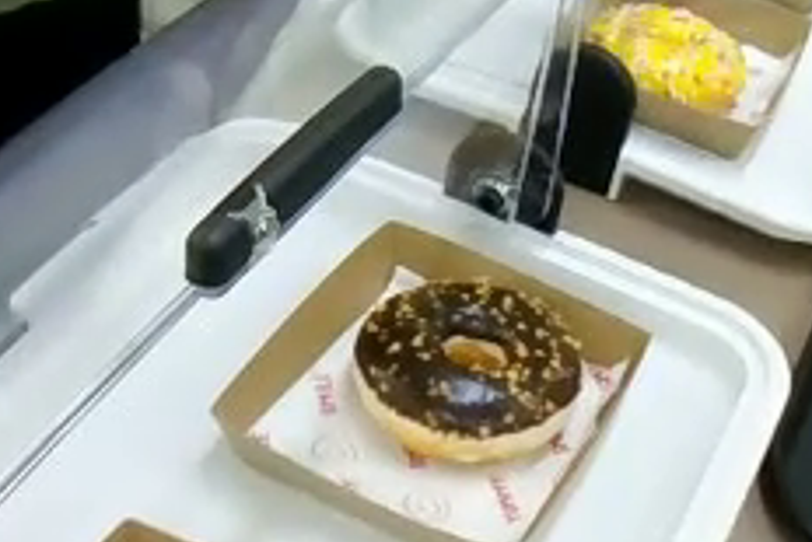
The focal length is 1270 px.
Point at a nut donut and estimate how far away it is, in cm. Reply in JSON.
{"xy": [467, 365], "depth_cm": 51.5}
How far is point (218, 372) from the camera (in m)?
0.532
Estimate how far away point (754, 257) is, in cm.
62.9
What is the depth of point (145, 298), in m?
0.285
